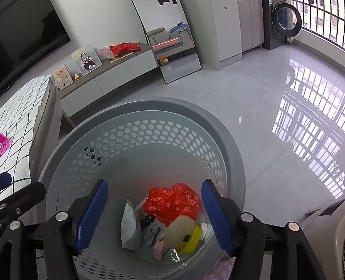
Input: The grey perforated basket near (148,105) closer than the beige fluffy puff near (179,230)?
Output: yes
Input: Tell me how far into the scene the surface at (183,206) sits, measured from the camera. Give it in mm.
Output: The depth is 329mm.
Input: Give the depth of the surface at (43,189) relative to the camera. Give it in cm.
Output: 11.2cm from the camera.
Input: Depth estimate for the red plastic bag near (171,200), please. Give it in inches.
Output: Looks like 13.1in.
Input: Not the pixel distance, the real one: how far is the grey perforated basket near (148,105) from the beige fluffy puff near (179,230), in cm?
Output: ~23.3cm
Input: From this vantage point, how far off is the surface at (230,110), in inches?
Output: Close to 46.0in.
